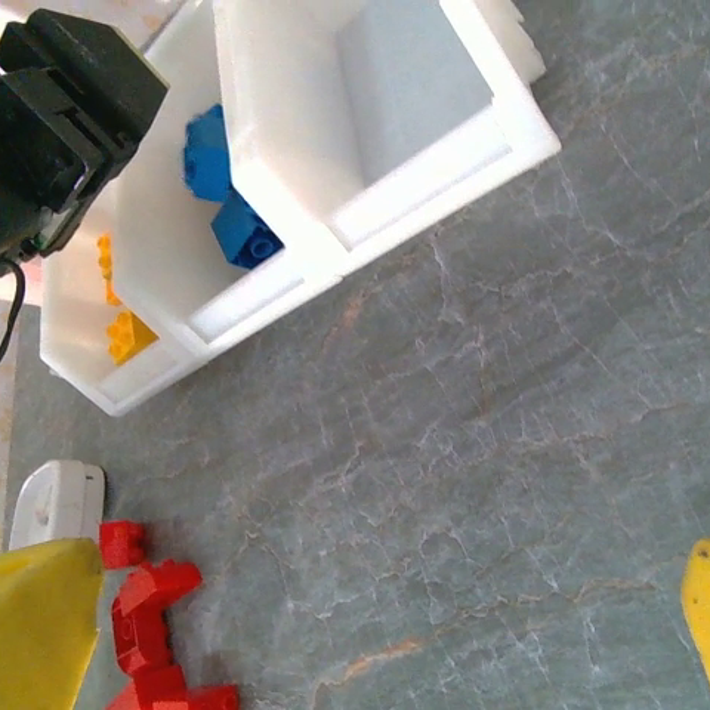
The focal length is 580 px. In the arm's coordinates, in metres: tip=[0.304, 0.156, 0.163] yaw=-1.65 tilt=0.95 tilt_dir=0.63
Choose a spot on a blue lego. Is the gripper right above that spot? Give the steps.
Blue lego: pixel (206, 141)
Going straight down, the gripper lands at: (675, 518)
Offset right in the picture ≈ -0.220 m
Offset up in the picture ≈ 0.206 m
Picture right, in the arm's axes = (cos(yaw), sin(yaw)) = (cos(-1.65), sin(-1.65)) = (-0.079, -0.997)
Picture up, in the arm's axes = (-sin(yaw), cos(yaw)) = (0.997, -0.079)
Move = offset right × picture right + offset up × picture up = -0.220 × (-0.079, -0.997) + 0.206 × (0.997, -0.079) = (0.223, 0.203) m
Goal = tip + move = (0.304, 0.156) + (0.223, 0.203) = (0.527, 0.359) m
Distance to move = √(0.223² + 0.203²) = 0.302 m
Lined up (within 0.02 m)? 0.302 ≥ 0.02, so no
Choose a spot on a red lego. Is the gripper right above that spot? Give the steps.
Red lego: pixel (122, 536)
Going straight down, the gripper lands at: (675, 518)
Offset right in the picture ≈ -0.356 m
Offset up in the picture ≈ -0.028 m
Picture right, in the arm's axes = (cos(yaw), sin(yaw)) = (cos(-1.65), sin(-1.65)) = (-0.079, -0.997)
Picture up, in the arm's axes = (-sin(yaw), cos(yaw)) = (0.997, -0.079)
Move = offset right × picture right + offset up × picture up = -0.356 × (-0.079, -0.997) + (-0.028) × (0.997, -0.079) = (0.000, 0.357) m
Goal = tip + move = (0.304, 0.156) + (0.000, 0.357) = (0.304, 0.513) m
Distance to move = √(0.000² + 0.357²) = 0.357 m
Lined up (within 0.02 m)? 0.357 ≥ 0.02, so no
